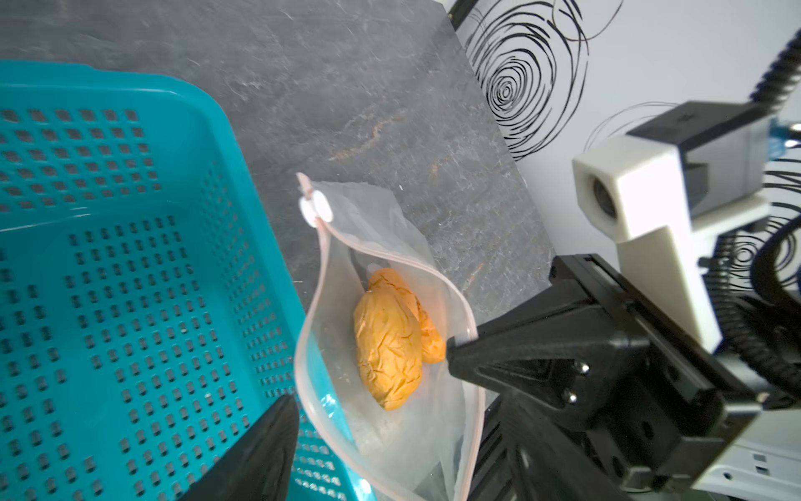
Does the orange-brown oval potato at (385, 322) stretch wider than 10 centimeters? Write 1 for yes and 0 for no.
0
